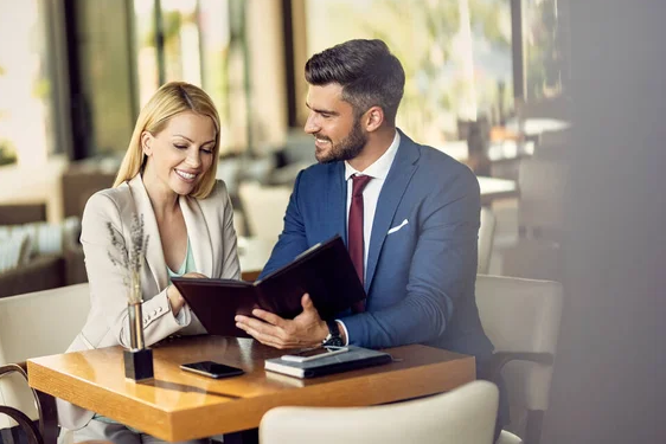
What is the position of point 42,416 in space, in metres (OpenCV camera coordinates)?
(-0.75, 0.50, 2.68)

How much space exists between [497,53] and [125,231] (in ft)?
5.26

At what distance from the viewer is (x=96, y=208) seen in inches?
110

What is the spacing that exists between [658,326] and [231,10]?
854 cm

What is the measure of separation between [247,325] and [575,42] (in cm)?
145

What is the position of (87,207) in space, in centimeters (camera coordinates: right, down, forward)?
(-66, -4, 281)

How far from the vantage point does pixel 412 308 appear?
8.85ft

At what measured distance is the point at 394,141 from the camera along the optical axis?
3073 mm

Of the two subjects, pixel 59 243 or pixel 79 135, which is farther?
pixel 79 135

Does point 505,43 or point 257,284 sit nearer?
point 257,284

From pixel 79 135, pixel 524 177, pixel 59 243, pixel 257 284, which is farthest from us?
pixel 79 135

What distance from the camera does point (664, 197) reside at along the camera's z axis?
2981mm

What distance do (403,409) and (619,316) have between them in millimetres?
1484

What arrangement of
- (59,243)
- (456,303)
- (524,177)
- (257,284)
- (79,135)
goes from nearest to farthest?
(257,284) → (456,303) → (524,177) → (59,243) → (79,135)

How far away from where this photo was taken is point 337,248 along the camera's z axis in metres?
2.31

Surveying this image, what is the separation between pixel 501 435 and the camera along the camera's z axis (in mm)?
2933

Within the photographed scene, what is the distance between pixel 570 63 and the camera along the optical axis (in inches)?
128

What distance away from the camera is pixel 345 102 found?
3031 millimetres

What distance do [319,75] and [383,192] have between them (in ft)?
1.32

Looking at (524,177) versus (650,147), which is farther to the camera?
(524,177)

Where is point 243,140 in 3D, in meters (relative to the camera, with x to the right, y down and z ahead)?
(-0.94, -0.85, 10.86)

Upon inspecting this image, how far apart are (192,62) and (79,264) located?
549 cm

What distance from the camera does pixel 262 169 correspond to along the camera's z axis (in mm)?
10543
